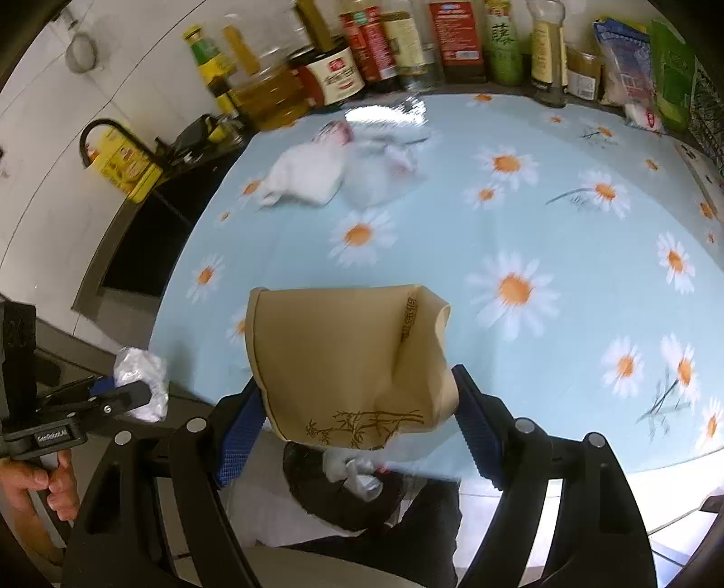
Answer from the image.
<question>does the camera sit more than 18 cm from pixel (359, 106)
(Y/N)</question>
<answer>Y</answer>
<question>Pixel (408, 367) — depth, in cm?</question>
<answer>9.3 cm</answer>
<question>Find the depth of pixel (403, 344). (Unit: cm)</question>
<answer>9.6 cm</answer>
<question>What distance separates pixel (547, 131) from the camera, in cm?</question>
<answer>21.7 cm</answer>
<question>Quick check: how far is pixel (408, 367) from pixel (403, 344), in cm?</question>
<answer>0.8 cm</answer>
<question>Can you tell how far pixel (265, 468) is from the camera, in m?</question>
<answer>1.001 m</answer>
